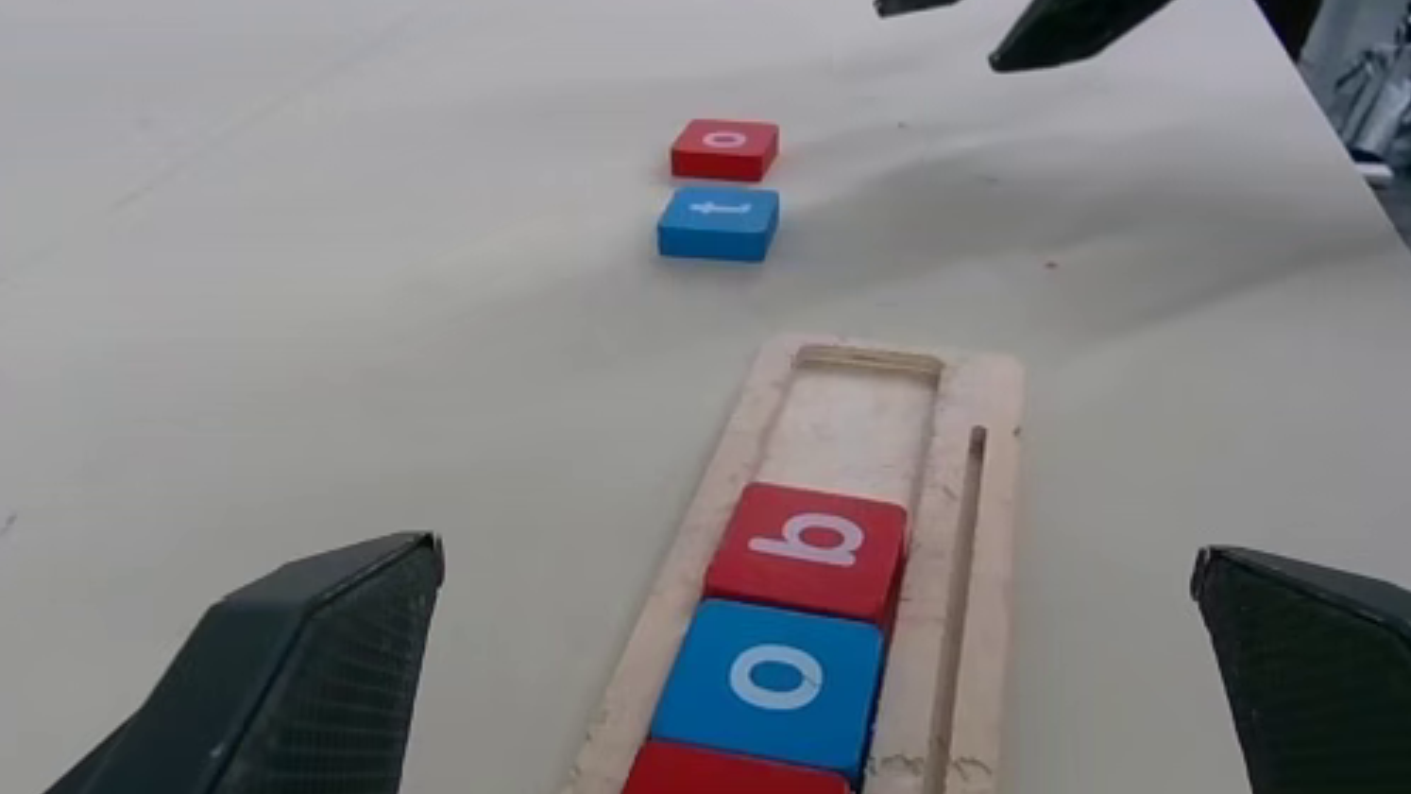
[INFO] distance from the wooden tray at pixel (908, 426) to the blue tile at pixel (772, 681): 3.7 in
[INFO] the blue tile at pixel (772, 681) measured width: 1.3 in
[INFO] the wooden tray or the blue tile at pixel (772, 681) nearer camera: the blue tile
